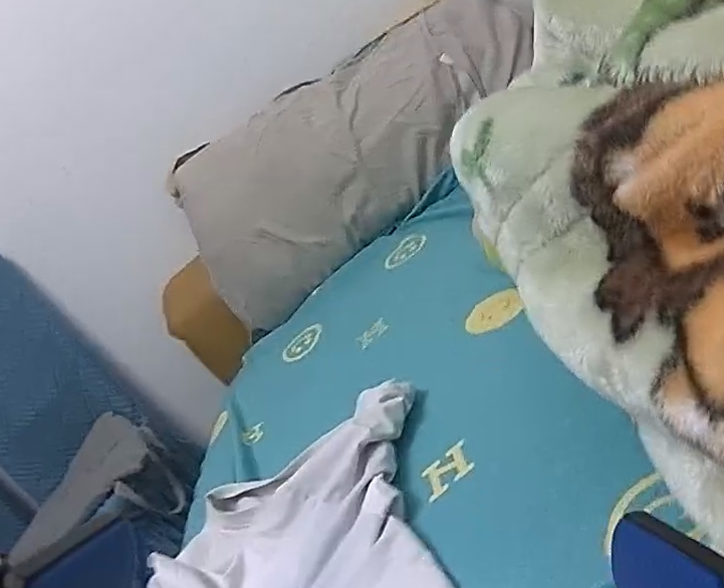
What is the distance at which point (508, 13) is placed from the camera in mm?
1189

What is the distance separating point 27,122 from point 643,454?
4.418 ft

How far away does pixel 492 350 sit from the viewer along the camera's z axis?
0.671 meters

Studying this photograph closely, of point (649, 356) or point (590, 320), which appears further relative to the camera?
point (590, 320)

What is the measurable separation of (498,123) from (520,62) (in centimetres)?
84.8

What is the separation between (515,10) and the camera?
3.985 ft

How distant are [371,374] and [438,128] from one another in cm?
49.8

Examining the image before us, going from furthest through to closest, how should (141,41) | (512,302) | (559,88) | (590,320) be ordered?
(141,41) → (512,302) → (559,88) → (590,320)

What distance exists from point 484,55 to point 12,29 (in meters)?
0.921

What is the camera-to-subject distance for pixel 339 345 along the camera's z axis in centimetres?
97.9

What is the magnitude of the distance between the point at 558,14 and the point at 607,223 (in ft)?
0.574

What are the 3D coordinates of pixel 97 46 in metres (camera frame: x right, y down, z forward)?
(-0.513, -0.488, 1.340)

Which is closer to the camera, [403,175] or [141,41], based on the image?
[403,175]

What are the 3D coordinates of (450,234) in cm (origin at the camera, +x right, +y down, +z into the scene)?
(12.1, -8.3, 102.0)

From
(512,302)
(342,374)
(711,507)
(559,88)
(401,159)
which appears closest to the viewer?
(711,507)

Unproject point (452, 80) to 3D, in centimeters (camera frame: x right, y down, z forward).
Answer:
(14.3, -34.2, 115.6)

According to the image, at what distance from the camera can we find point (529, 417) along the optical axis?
54.3 centimetres

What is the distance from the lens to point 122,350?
1521 mm

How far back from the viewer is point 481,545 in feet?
1.496

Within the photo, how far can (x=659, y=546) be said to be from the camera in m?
0.115

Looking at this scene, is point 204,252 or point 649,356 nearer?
point 649,356

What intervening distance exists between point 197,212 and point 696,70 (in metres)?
1.127

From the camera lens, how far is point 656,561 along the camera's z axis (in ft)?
0.379
